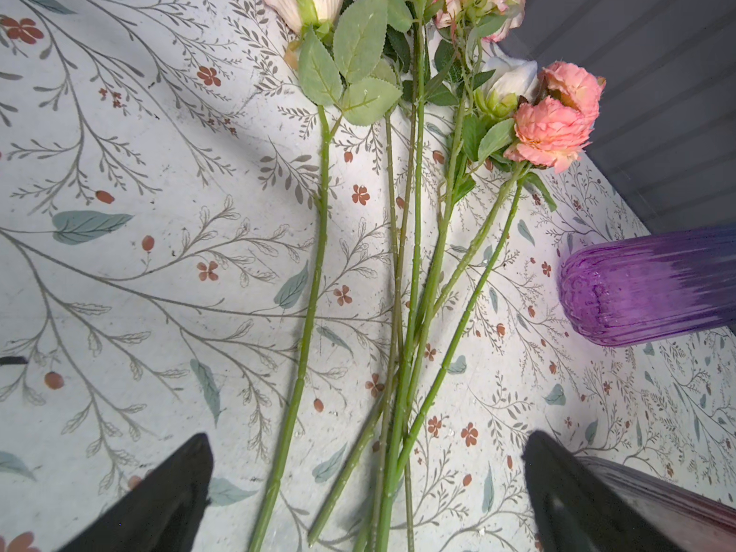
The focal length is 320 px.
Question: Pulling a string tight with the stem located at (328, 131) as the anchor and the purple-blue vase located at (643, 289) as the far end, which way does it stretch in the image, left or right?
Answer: Right

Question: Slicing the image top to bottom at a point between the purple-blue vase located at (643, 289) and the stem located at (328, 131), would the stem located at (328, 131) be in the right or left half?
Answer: Left

